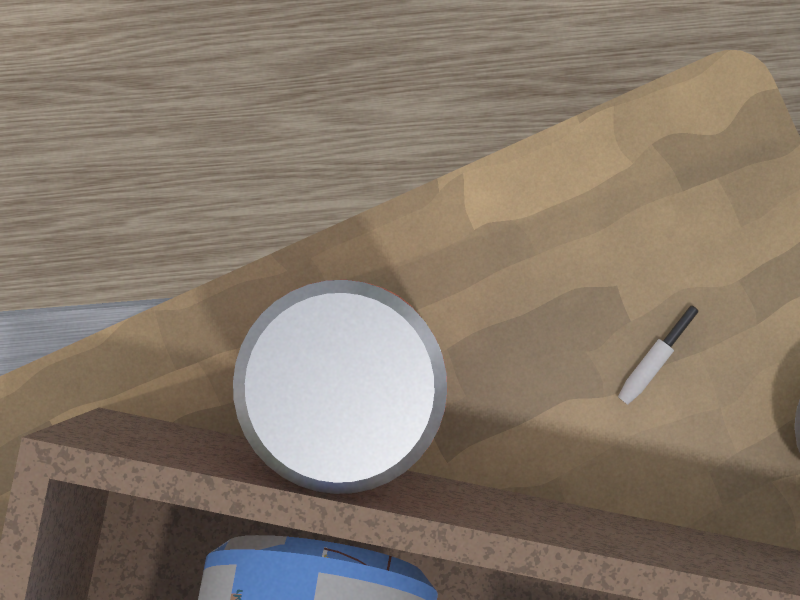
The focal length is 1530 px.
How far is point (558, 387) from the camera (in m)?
0.59
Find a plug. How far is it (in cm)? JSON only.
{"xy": [655, 359], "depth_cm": 58.0}
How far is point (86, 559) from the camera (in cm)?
56.5
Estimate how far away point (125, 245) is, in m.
1.26
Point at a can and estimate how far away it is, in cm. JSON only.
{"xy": [340, 386], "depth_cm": 46.6}
